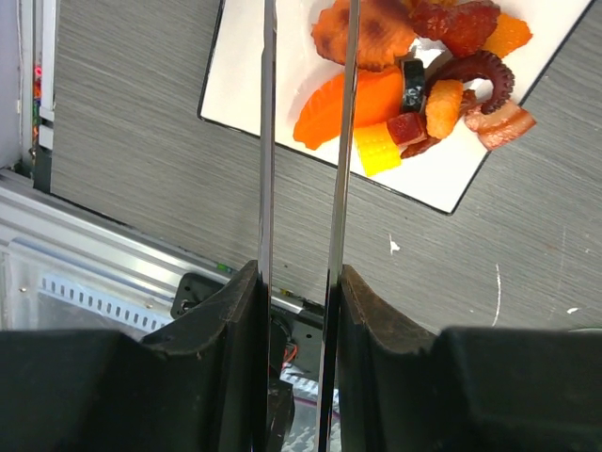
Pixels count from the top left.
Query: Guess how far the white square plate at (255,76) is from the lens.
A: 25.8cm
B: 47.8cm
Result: A
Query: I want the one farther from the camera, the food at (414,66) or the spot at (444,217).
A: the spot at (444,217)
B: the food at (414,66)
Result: A
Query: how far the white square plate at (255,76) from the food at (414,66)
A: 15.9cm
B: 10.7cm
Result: B
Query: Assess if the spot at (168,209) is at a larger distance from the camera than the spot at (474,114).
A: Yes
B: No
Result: A
